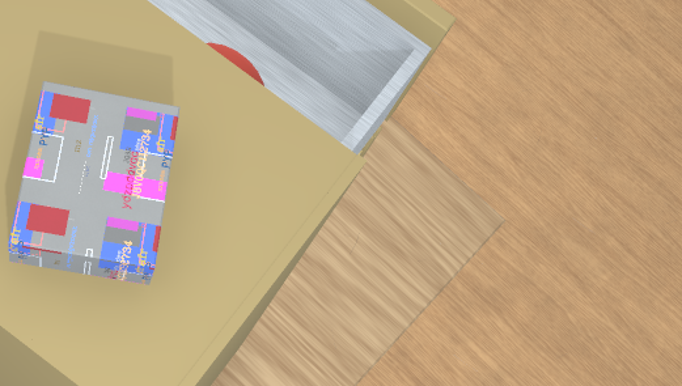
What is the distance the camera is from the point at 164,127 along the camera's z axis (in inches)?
21.08

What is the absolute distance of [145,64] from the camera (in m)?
0.578

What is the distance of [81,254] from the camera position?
0.499 meters

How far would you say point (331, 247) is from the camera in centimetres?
100.5

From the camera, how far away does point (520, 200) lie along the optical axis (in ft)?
5.893

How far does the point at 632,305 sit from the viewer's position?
177.4 cm

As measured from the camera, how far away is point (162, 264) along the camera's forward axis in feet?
1.761

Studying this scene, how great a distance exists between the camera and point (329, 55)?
2.362 feet
